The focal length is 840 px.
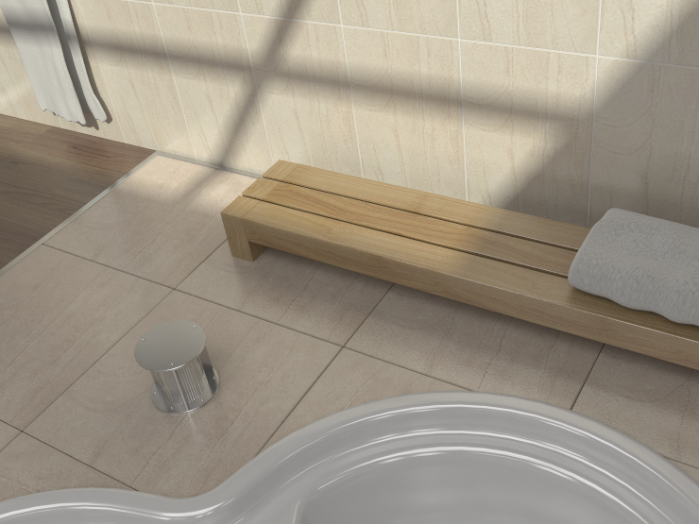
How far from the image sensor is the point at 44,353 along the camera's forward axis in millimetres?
1950

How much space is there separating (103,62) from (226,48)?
0.52 metres

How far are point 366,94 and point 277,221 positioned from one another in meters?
0.38

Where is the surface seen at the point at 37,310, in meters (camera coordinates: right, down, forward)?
(-0.78, 0.12, 2.08)

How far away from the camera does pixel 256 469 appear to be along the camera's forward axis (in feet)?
5.20

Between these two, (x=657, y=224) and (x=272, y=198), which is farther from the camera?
(x=272, y=198)

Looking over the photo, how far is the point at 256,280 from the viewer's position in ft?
6.77

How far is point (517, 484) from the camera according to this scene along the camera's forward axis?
167 cm

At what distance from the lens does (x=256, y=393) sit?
69.6 inches

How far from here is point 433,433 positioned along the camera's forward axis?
1.69m

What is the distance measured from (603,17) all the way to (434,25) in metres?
0.37

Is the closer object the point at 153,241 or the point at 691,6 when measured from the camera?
the point at 691,6

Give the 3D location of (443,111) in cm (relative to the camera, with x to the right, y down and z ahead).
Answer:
(22, -35, 196)

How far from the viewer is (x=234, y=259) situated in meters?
2.15

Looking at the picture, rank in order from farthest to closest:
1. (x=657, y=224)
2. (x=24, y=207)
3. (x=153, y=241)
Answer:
(x=24, y=207) > (x=153, y=241) > (x=657, y=224)

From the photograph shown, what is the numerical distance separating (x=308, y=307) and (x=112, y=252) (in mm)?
619

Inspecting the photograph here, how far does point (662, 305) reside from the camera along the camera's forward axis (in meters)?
1.55

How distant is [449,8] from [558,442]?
0.92 metres

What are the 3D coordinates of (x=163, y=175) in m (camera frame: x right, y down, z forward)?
(-0.56, -0.26, 2.52)

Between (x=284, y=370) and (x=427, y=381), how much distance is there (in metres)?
0.31

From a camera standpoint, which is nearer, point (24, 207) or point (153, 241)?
point (153, 241)

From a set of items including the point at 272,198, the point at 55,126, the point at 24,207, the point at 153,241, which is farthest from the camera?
the point at 55,126

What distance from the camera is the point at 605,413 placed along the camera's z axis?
5.30ft
